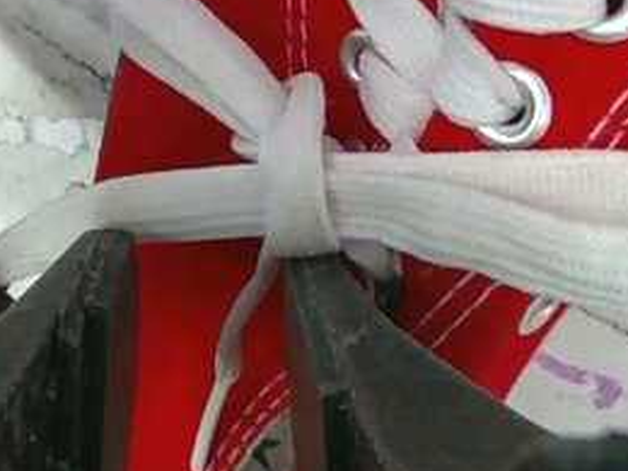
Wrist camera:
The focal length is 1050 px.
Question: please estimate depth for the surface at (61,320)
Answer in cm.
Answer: 10.6 centimeters.

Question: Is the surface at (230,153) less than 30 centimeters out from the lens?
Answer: Yes.

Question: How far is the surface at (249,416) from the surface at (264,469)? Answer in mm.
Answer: 8 millimeters.

